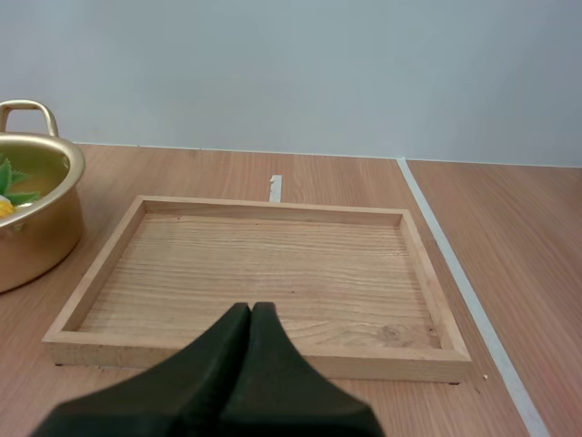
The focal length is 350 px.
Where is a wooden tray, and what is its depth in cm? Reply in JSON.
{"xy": [274, 212], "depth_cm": 33.4}
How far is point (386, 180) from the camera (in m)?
0.427
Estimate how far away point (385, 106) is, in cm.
42.7
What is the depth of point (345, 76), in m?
0.406
